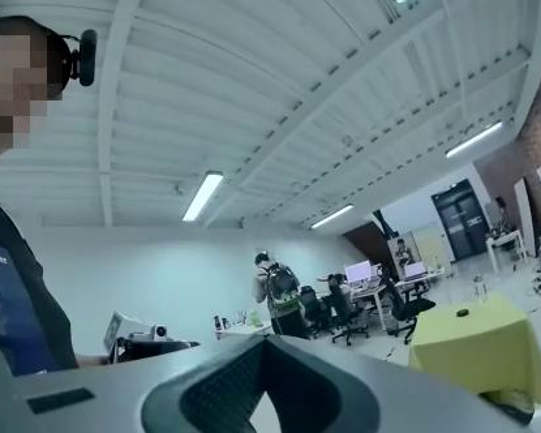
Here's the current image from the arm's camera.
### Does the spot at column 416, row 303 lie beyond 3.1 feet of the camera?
Yes.

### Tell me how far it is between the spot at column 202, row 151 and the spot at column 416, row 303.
11.1 feet.

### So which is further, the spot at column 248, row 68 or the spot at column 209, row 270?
The spot at column 209, row 270.

